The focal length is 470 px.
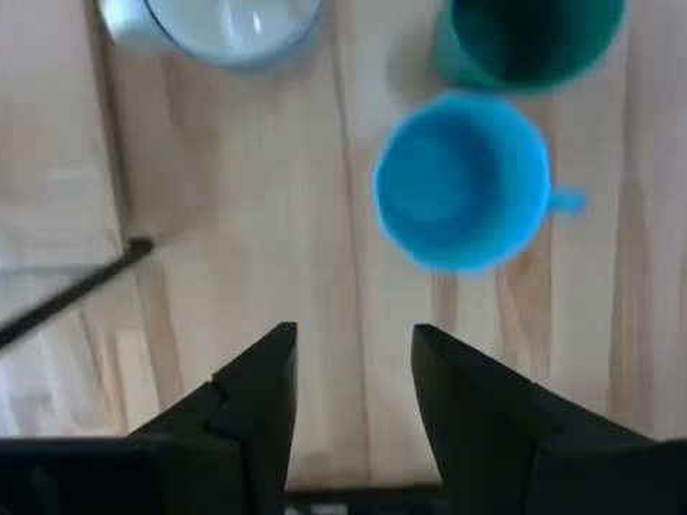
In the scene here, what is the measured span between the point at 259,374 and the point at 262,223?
263 mm

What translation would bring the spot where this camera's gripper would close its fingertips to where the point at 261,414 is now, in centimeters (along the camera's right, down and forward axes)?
(-1.5, 0.2, -4.5)

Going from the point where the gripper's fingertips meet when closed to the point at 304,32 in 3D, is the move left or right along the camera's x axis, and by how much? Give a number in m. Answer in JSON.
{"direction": "left", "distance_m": 0.021}

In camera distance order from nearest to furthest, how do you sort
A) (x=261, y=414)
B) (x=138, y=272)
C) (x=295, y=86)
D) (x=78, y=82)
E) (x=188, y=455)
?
(x=188, y=455) → (x=261, y=414) → (x=78, y=82) → (x=295, y=86) → (x=138, y=272)

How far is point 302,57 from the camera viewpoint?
308 mm

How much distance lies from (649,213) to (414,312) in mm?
177

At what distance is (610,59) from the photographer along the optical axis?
0.31m

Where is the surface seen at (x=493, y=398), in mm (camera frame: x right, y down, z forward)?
(22, 21, 70)

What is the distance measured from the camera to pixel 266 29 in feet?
0.69

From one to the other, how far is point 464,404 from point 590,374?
338mm

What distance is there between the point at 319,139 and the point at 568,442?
28.6 cm

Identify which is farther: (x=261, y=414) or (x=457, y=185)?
(x=457, y=185)

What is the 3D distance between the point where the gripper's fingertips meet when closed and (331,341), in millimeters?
248

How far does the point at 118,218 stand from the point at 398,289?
0.20 m

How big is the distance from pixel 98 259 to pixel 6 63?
127mm

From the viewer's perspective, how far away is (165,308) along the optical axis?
1.132 feet

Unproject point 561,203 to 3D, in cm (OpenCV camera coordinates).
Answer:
(11.4, -2.8, 25.1)

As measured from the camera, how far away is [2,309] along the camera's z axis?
1.121ft

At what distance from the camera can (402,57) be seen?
31.0 cm

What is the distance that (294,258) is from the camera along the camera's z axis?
0.34 m

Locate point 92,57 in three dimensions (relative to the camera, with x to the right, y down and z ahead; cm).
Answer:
(-14.9, -11.9, 26.5)

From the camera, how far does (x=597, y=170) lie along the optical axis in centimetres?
32.9

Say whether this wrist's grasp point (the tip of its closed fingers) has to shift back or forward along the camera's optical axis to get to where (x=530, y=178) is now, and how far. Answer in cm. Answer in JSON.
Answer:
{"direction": "forward", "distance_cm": 13.7}

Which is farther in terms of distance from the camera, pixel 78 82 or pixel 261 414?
pixel 78 82

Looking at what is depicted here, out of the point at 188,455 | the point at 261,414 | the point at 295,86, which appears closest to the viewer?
the point at 188,455

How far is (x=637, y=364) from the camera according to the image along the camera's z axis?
0.36 metres
